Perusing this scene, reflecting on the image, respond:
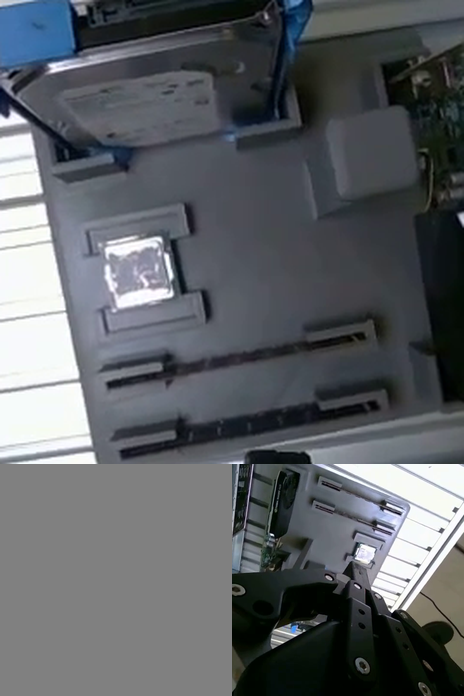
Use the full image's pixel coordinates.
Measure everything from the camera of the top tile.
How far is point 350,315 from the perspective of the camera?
14.36 inches

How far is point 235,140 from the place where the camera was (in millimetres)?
340

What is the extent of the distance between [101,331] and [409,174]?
0.198 meters

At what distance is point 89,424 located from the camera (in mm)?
372

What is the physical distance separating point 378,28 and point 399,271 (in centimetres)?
13.3

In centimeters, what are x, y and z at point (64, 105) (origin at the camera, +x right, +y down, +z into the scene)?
(-6.5, -4.8, 26.6)

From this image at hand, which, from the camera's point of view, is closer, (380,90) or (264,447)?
(380,90)

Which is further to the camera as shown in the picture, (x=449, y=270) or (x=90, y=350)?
(x=90, y=350)

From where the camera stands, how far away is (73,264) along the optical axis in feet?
1.199

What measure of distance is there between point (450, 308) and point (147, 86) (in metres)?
0.170

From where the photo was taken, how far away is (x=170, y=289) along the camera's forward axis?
35.6cm

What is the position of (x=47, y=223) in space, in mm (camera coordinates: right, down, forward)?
(-101, -4, 374)

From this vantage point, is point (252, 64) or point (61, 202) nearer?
point (252, 64)

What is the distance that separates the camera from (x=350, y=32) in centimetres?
37.7

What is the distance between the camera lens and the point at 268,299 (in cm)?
36.6

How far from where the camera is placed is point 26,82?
233 mm

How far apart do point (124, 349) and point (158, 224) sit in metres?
0.069
